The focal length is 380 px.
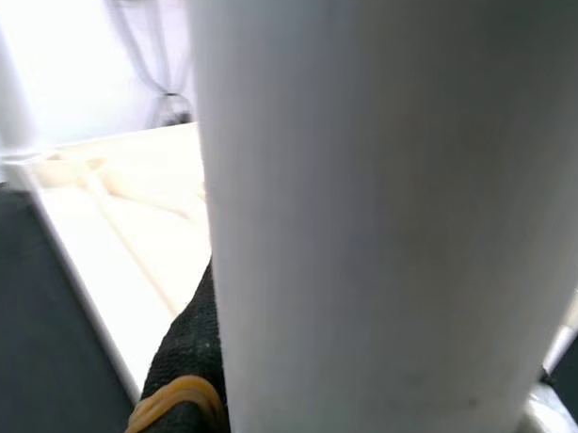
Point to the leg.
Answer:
(382, 220)

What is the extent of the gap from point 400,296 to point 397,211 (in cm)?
1.2

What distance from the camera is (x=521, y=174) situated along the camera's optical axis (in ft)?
0.138

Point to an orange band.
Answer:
[176, 396]

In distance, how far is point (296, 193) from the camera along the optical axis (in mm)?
47

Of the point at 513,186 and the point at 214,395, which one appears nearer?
the point at 513,186

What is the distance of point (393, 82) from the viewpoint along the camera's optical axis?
0.039m

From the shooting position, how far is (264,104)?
0.044 metres

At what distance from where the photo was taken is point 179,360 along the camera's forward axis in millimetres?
64

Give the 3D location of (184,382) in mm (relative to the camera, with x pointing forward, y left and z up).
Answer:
(63, 17, -27)

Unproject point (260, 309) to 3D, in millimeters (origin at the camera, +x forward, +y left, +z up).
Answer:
(56, 4, -14)

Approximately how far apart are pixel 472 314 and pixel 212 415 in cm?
4.4

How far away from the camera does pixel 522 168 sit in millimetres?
42

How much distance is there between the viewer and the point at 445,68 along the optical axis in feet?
0.125

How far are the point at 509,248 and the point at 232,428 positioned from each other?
0.052m

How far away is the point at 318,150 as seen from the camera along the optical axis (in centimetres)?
4.3
